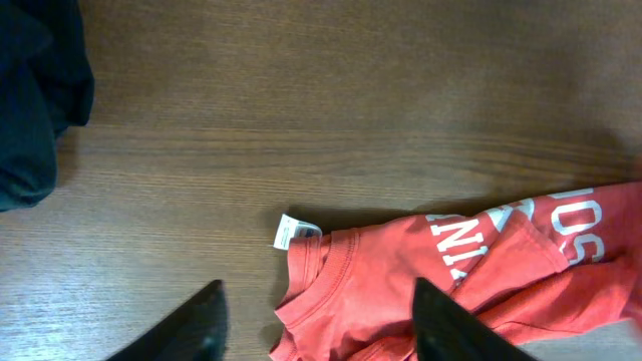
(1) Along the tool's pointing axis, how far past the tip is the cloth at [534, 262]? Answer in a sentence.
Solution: Only counting the approach direction, the cloth at [534, 262] is forward of the fingertip plane by 159 millimetres.
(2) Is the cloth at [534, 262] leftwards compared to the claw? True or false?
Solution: False
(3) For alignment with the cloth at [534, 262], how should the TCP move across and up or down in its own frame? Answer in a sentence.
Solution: To center the cloth at [534, 262] on the tool axis, the gripper moves 191 millimetres right and 121 millimetres down.
